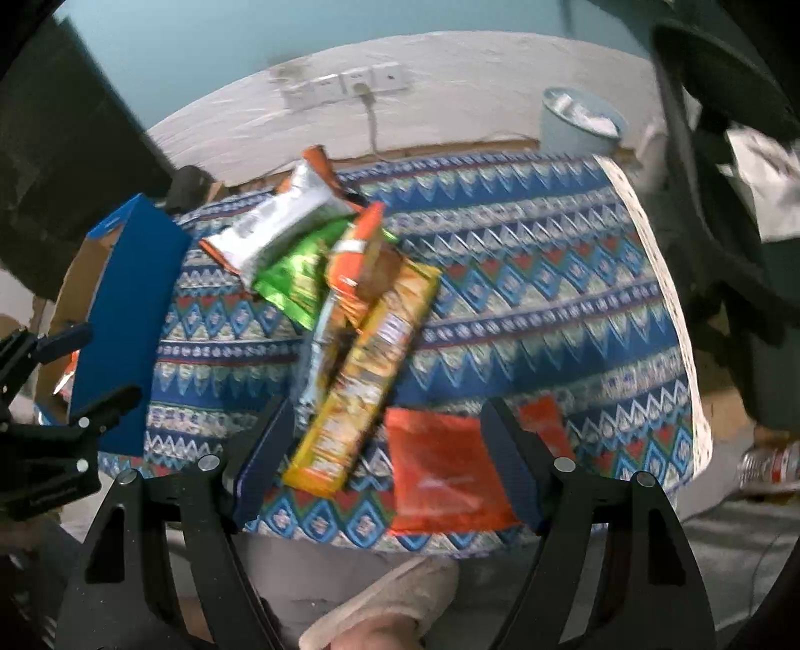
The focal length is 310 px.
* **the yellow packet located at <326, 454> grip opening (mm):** 42
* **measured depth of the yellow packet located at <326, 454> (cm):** 22.3
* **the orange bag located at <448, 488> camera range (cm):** 19.2
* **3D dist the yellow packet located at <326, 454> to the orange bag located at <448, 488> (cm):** 9.7
